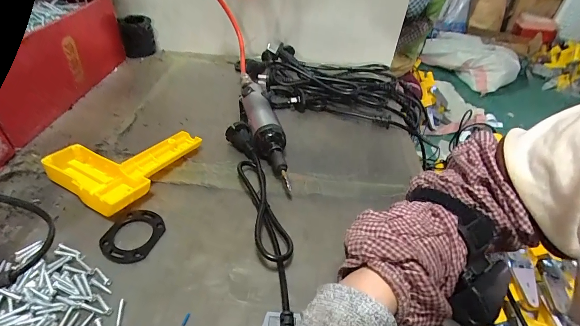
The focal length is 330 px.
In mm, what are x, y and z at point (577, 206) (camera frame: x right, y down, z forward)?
(208, 32, 236)

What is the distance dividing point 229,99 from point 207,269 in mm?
314

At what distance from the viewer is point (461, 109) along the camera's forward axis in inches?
75.58

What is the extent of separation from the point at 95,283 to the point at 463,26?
2784 millimetres

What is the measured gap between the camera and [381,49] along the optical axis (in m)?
0.593

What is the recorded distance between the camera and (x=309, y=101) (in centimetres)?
52.1

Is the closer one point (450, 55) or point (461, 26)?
point (450, 55)

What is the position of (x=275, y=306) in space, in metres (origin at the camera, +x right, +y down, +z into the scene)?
(-0.012, 0.123, 0.279)

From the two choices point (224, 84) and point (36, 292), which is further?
point (224, 84)

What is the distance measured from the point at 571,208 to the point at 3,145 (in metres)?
0.561

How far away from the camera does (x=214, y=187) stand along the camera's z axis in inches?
14.88

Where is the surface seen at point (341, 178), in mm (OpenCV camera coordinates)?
(64, 20, 404)

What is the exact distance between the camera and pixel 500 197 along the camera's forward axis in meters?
0.276

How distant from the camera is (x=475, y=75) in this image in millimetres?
2092

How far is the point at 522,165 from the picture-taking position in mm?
270

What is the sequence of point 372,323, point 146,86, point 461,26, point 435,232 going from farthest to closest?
point 461,26 → point 146,86 → point 435,232 → point 372,323

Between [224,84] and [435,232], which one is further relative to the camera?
[224,84]

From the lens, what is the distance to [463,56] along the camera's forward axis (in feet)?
7.036

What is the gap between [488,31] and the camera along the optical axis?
7.675 ft

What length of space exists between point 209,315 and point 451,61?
230.9 cm

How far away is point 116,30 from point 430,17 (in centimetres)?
89.2

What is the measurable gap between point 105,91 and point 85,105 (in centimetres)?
4.5

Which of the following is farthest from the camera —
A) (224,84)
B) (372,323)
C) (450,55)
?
(450,55)
